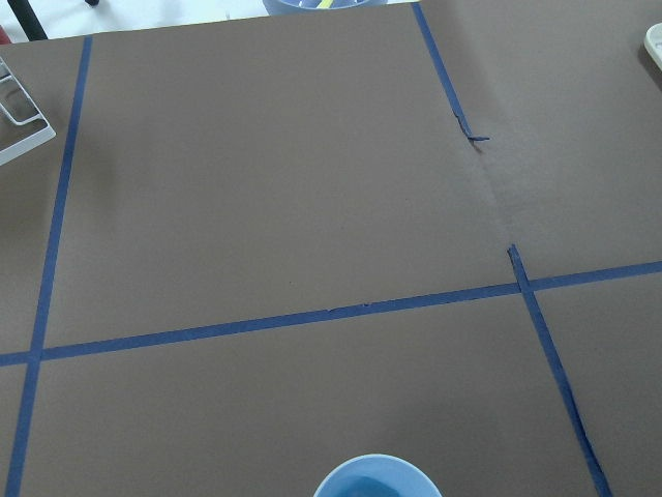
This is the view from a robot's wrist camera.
depth from camera for point [317, 220]
(in centimetres)
44.0
Compare point [416, 63] with point [269, 340]: which one is closer to the camera?
point [269, 340]
Point [317, 220] and point [1, 361]: distance? (in centimetres)
27.9
Can you tell how far point [1, 361] is from the camera? (in centimetres)
37.7
How far off is point [49, 281] from whoever took this picture? (in centimetres)
41.1
